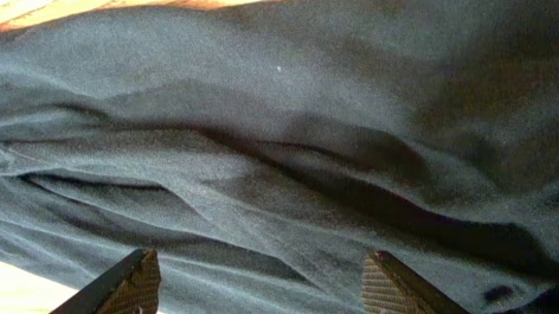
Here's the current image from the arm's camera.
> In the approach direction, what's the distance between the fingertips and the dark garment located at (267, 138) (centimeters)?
For the fingertips to be even with the dark garment located at (267, 138), the arm must advance 4.8 centimetres.
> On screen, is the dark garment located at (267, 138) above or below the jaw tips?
In the 2D image, the dark garment located at (267, 138) is above the jaw tips.
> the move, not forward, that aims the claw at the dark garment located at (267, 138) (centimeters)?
For the TCP to aim directly at the dark garment located at (267, 138), the required in-plane correction is 0.2 centimetres to the right and 1.4 centimetres up.
